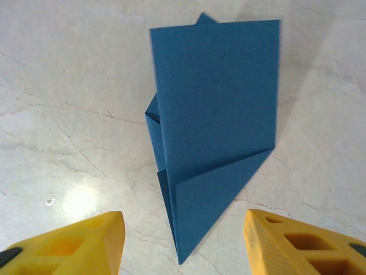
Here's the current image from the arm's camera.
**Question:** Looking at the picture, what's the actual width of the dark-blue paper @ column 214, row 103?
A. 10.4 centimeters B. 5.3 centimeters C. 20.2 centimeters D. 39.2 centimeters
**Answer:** A.

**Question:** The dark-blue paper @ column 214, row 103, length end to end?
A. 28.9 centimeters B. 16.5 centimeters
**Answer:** B.

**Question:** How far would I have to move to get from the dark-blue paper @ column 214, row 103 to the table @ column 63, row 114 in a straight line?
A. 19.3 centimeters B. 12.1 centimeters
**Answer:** B.

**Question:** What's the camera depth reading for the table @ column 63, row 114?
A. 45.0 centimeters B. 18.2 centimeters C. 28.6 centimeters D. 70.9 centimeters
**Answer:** B.

